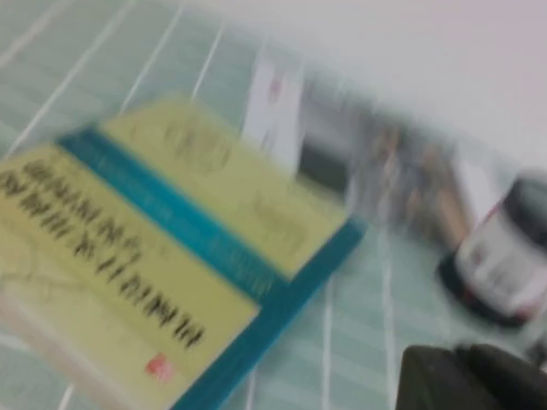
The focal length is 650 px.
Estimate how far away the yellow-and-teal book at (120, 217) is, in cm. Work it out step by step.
Real size ≈ 19.0 cm
Endpoints: (40, 147), (268, 348)
Apparent size = √((268 − 40)² + (348 − 147)²) = 304 px
Distance = focal length × real size / apparent size = 650 × 19.0 / 304 = 40.6 cm
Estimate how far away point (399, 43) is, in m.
0.730
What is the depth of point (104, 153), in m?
0.440
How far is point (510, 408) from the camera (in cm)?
9.0
